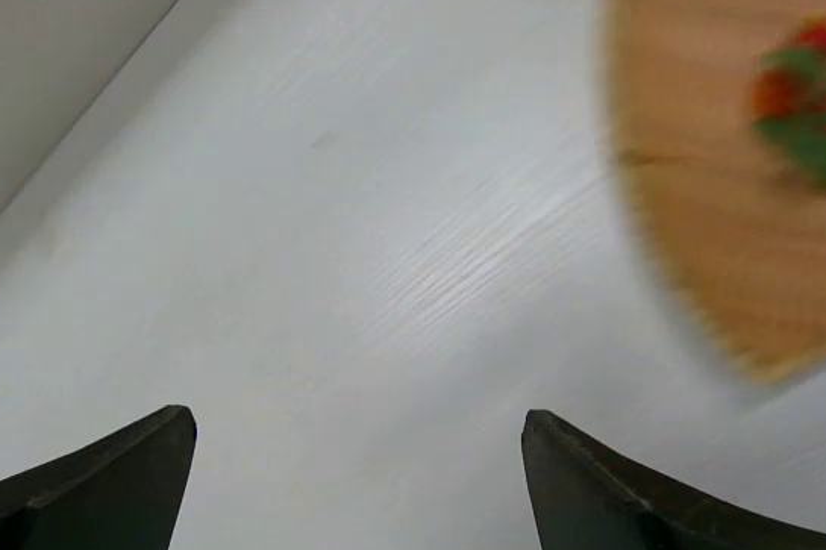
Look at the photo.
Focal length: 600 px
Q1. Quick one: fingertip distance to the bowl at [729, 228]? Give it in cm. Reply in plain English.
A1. Distance from the claw tips to the bowl at [729, 228] is estimated at 26.2 cm.

